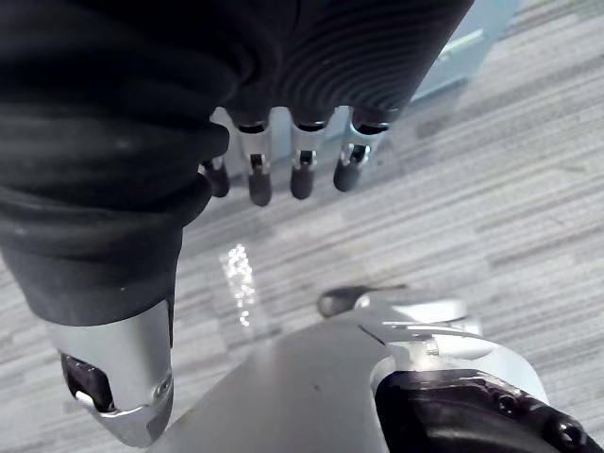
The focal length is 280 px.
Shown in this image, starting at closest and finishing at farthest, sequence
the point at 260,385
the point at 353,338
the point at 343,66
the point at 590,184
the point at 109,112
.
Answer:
the point at 109,112
the point at 343,66
the point at 260,385
the point at 353,338
the point at 590,184

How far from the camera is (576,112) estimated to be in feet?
1.546

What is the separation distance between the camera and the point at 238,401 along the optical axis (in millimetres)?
136

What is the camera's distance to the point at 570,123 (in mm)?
474

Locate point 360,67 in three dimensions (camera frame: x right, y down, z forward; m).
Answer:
(0.015, -0.038, 0.064)

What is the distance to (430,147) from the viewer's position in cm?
51.3

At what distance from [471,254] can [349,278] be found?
21.4cm

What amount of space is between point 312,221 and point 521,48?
46.9 centimetres

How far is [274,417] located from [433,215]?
1.567 feet

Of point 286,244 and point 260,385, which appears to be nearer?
point 260,385

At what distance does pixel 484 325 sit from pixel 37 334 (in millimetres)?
1028

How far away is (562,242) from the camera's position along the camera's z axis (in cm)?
47.5

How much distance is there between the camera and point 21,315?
2.454 feet

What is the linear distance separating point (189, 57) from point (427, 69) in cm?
7.2

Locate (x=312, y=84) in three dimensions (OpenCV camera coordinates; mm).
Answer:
(5, -39, 73)

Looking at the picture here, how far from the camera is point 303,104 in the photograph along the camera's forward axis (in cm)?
8.6

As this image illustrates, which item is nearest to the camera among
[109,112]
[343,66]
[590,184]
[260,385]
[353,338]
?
[109,112]

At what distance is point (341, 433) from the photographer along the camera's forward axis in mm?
118

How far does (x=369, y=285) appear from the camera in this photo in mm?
530

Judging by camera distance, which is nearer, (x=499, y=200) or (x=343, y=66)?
(x=343, y=66)

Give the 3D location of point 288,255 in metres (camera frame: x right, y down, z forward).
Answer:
(-0.012, 0.035, 0.566)

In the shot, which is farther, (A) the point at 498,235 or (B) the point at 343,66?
(A) the point at 498,235

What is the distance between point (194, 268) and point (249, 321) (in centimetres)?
16.5
